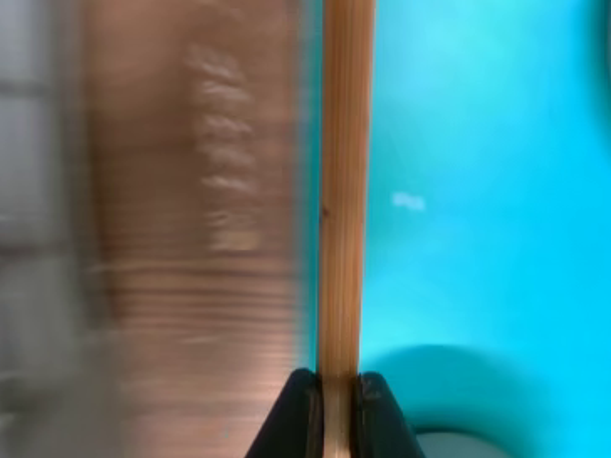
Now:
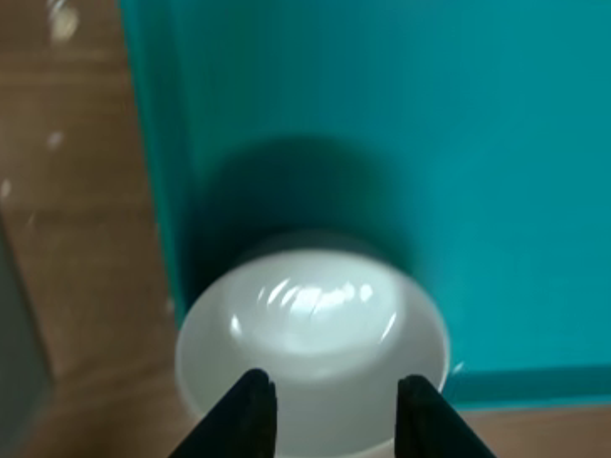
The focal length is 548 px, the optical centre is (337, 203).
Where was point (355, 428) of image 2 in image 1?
out of view
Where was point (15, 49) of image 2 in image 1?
[174, 256]
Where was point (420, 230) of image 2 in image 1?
[535, 435]
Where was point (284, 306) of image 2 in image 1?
out of view
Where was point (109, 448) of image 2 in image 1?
out of view
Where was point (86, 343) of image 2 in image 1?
out of view
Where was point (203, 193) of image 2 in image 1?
hidden
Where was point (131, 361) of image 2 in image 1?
out of view
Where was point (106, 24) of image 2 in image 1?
[266, 239]
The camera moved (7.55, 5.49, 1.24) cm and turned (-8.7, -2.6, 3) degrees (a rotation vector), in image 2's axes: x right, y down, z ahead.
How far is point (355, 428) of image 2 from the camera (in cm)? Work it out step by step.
In image 1: out of view, so can't triangulate
Estimated depth: about 27.3 cm
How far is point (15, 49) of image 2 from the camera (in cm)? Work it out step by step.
In image 1: (174, 256)
Lens distortion: small
Corrected for the turn = (174, 256) rotated by (8.7, 2.6, -3) degrees = (202, 180)
Parallax in x = 202 - 15 = 187 px
Pixels from centre = 202 - 337 = -135 px
Depth = (focal length * move right - pixels from centre * move ahead) / parallax = (548 * 7.55 - (-135) * 1.24) / 187 = (4137.4 - (-167.4)) / 187 = 4304.8 / 187 = 23.0 cm
